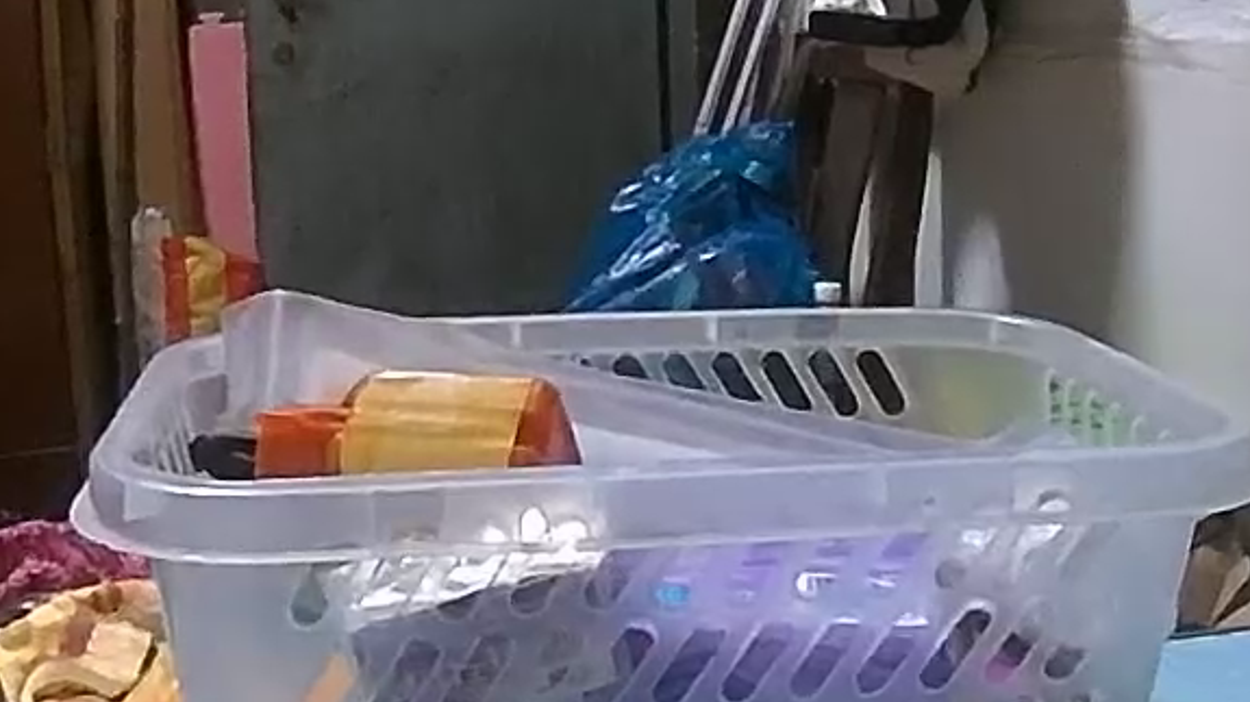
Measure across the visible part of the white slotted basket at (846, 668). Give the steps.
Real size: about 24.8 cm
Opposite edges: (170, 623), (1159, 646)
Apparent size = sqrt((1159 - 170)^2 + (646 - 623)^2) = 989 px
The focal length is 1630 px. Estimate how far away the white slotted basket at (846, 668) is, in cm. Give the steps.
Depth = focal length * real size / apparent size = 1630 * 24.8 / 989 = 40.9 cm
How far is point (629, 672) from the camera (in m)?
0.38
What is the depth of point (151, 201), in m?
2.75
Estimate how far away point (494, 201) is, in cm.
294.7
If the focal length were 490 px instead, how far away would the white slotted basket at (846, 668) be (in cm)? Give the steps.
Depth = focal length * real size / apparent size = 490 * 24.8 / 989 = 12.3 cm
